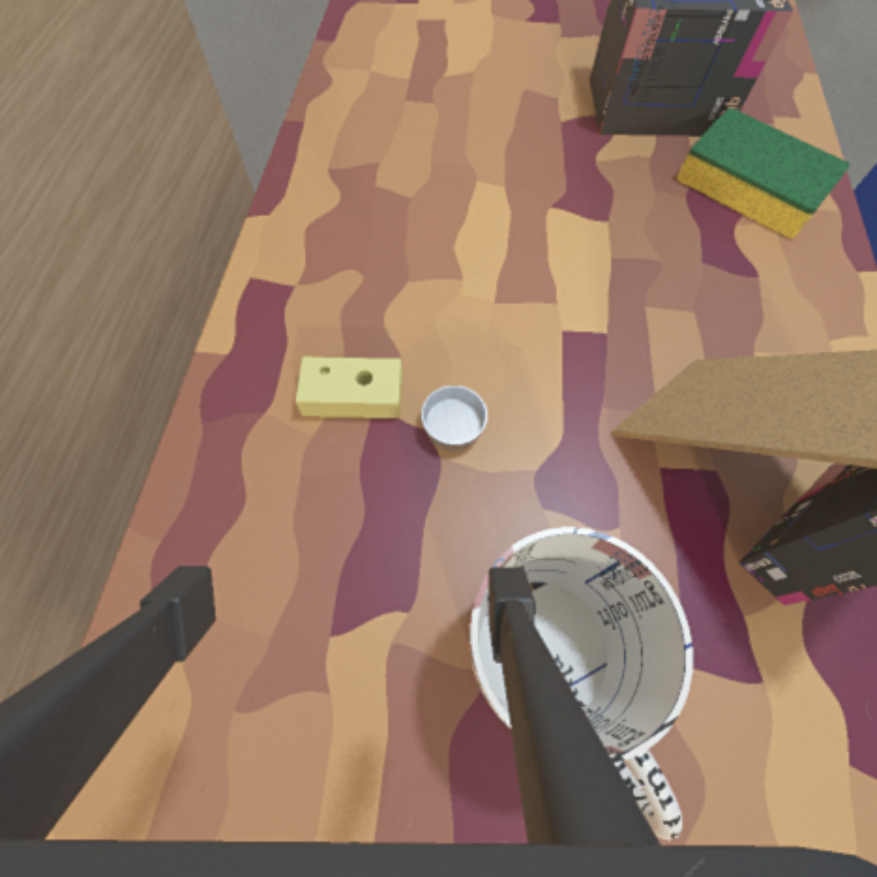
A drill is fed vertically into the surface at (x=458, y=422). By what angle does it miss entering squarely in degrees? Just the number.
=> 0
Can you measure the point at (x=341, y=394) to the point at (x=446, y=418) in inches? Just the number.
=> 3
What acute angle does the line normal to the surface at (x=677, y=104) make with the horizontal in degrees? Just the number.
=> 0
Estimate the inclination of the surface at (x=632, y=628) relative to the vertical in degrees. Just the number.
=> 6
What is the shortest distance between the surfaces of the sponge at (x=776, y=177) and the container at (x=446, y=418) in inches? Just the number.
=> 11
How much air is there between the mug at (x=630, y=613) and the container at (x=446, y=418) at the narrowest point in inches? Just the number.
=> 3
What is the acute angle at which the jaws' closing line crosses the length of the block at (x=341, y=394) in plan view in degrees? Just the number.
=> 1
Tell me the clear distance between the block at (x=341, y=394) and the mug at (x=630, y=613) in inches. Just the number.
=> 5
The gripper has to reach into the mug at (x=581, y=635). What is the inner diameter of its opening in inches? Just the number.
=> 3
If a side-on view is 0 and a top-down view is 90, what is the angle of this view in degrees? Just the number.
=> 66
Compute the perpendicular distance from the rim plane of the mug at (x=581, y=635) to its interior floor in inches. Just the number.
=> 3
